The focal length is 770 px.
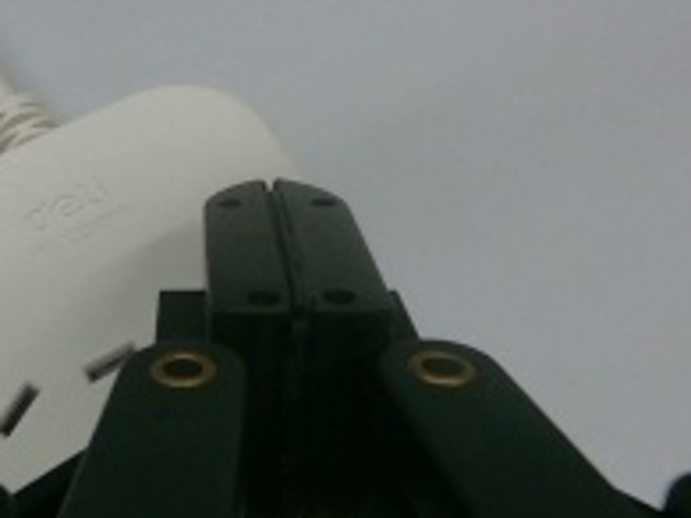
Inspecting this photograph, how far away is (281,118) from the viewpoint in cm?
16.5

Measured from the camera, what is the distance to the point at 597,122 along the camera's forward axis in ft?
0.565

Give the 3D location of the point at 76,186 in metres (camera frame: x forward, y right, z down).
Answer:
(0.117, -0.043, -0.012)

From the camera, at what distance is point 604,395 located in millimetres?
145

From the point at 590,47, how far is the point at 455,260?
2.46 inches

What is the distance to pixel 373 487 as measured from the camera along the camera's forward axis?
0.079 metres

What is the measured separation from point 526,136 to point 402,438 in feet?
0.363

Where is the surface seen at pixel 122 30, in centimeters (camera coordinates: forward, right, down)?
(17.1, -5.1, -5.2)

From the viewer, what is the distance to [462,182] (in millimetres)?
162

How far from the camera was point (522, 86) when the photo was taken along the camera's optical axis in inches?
6.86

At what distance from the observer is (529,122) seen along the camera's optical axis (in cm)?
17.0

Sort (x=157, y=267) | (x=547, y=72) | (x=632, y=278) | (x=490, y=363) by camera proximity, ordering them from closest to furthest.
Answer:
(x=490, y=363) < (x=157, y=267) < (x=632, y=278) < (x=547, y=72)

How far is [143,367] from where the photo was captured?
7.2cm

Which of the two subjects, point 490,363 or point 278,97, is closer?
point 490,363

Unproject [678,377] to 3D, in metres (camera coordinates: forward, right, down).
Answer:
(0.148, 0.059, 0.021)

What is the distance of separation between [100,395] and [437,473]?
0.057 m

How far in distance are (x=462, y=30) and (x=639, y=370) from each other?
0.082m

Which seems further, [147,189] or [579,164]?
[579,164]

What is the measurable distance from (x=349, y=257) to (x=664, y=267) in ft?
0.293

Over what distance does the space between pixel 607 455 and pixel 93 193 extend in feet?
0.321

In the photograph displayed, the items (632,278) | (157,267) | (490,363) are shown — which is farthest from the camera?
(632,278)

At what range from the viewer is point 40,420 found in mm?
100
